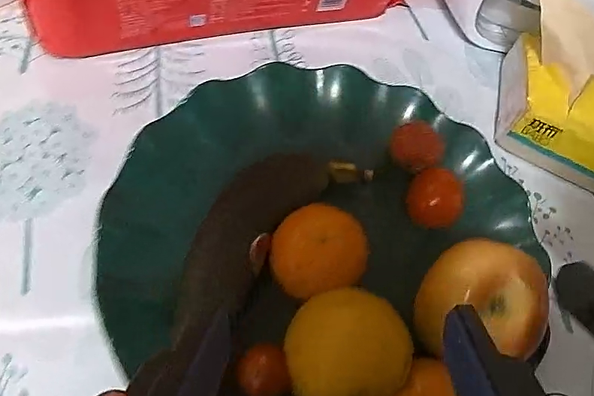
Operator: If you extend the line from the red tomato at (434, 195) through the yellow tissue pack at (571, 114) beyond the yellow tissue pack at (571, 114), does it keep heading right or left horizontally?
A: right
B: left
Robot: A
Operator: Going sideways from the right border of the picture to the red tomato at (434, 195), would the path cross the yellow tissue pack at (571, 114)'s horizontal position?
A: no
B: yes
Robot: B
